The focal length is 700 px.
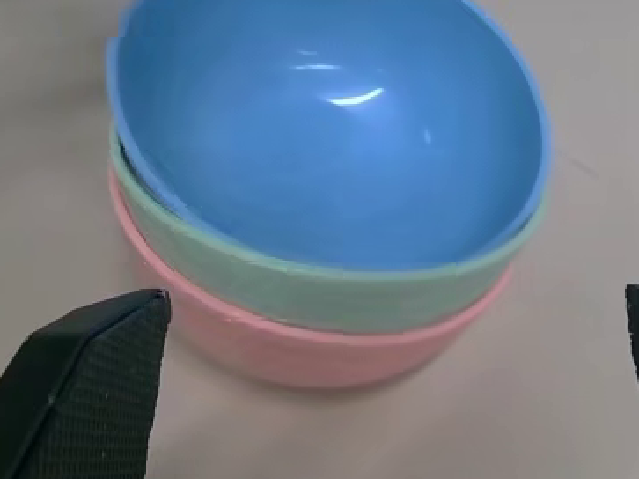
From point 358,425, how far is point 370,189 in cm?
8.5

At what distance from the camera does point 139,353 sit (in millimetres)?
90

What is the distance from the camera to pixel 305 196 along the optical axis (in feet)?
0.822

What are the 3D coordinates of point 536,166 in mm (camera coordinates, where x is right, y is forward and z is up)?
(68, 216, 23)

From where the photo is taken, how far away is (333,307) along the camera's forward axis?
0.588 ft

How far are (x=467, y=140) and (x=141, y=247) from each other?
126 millimetres

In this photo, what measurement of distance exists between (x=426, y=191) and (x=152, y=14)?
111 millimetres

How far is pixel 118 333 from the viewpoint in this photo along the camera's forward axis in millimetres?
83

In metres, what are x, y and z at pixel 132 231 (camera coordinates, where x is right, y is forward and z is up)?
(-0.053, 0.199, 0.002)

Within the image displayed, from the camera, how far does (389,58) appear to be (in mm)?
270

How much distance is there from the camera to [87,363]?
0.074 meters

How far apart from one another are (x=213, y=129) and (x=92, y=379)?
185 millimetres

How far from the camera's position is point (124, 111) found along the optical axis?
200mm

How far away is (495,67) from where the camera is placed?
0.249 meters

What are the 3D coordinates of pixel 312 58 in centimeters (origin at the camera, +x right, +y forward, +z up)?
(-0.3, 27.1, 7.1)

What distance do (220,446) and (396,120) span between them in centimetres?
13.8

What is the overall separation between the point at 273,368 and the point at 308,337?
2.4 centimetres

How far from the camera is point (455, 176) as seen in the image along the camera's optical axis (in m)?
0.250

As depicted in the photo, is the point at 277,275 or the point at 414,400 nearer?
the point at 277,275
